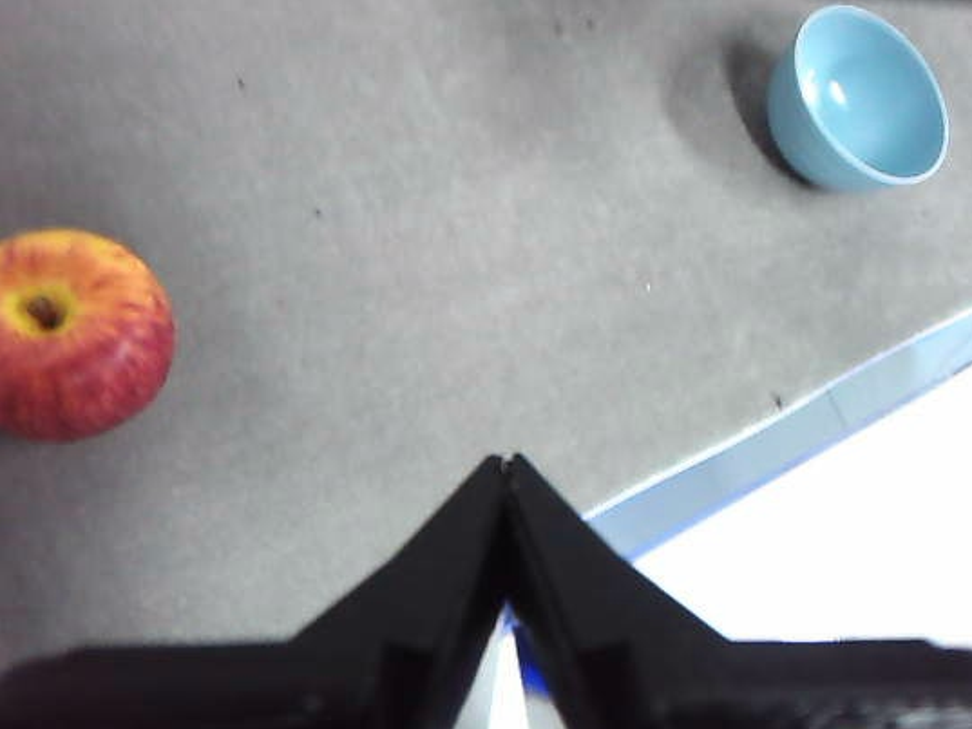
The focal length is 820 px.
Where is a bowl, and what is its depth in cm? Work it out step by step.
Pixel: (857, 98)
Endpoints: (766, 98), (943, 98)
Size in the image = 943 − 766 = 177 px
Actual size ≈ 11.8 cm
Distance from the camera = focal length × actual size / size in the image = 820 × 11.8 / 177 = 54.7 cm
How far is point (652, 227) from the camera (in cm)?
47.5
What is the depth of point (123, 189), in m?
0.362
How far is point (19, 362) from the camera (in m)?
0.270
